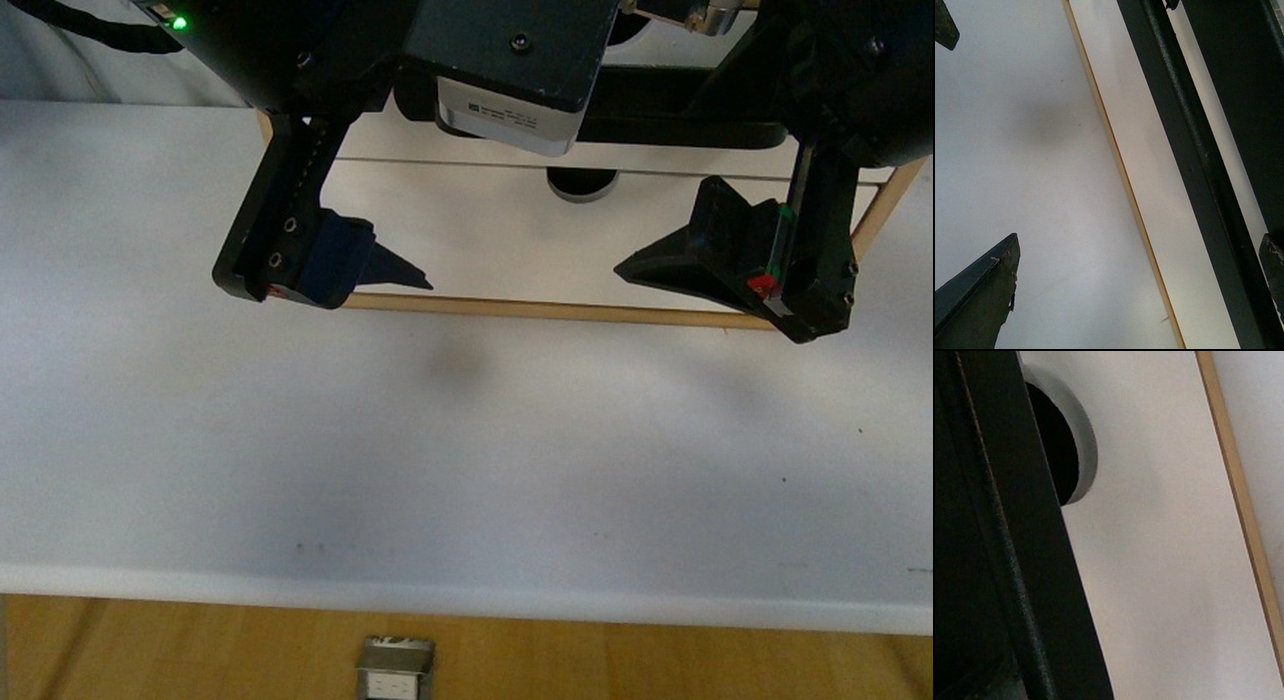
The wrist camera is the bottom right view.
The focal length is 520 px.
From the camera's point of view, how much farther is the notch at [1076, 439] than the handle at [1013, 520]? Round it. 7 centimeters
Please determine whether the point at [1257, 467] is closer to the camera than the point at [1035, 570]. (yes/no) no
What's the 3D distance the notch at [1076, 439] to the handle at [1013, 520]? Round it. 8 centimeters
